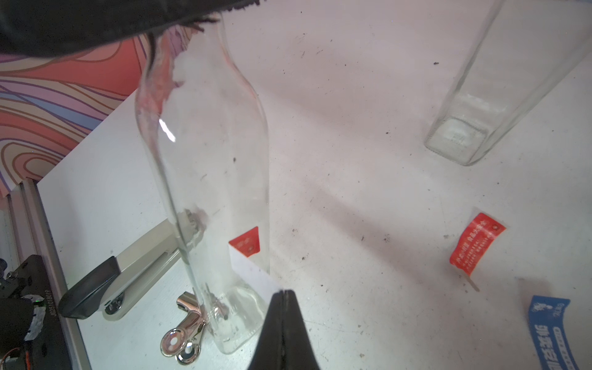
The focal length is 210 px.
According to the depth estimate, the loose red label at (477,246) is 19 centimetres from the camera.
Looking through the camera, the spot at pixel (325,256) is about 22 centimetres away.
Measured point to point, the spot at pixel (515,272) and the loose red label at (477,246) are 3 centimetres apart.
